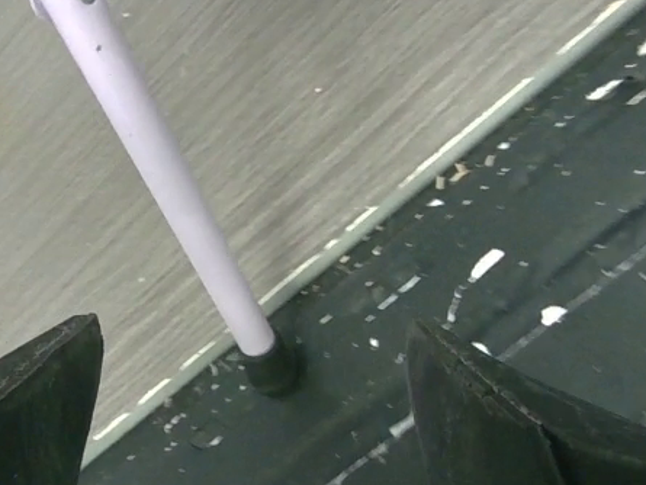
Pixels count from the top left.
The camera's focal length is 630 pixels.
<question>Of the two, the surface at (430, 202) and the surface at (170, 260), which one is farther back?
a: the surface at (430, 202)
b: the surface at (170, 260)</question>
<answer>b</answer>
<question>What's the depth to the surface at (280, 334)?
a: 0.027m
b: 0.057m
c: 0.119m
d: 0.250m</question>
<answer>d</answer>
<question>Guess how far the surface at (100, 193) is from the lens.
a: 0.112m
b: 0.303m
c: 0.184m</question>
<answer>b</answer>
